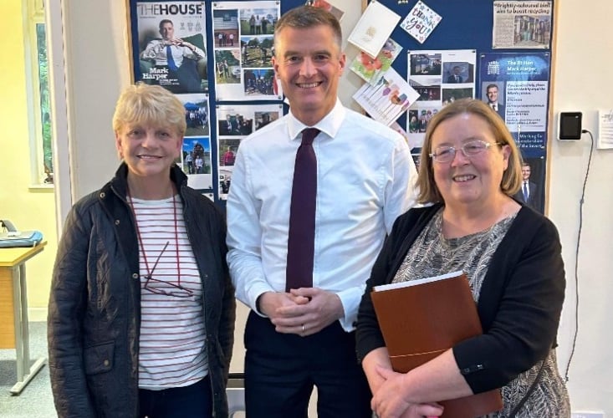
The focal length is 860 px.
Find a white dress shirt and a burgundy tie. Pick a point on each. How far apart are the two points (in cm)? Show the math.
White dress shirt: pixel (340, 209), depth: about 235.8 cm
Burgundy tie: pixel (302, 215), depth: about 235.7 cm
Difference across the image: about 10.6 cm
Depth difference = 235.8 - 235.7 = 0.1 cm
Straight-line distance = sqrt(difference across the image^2 + depth difference^2) = sqrt(10.6^2 + 0.1^2) = 10.6 cm
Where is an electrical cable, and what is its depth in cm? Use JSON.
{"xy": [577, 255], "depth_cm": 306.5}
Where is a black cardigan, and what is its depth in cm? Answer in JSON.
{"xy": [500, 298], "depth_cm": 194.5}
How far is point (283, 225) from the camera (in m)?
2.385
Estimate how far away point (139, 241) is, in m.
2.279
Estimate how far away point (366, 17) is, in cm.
292.5
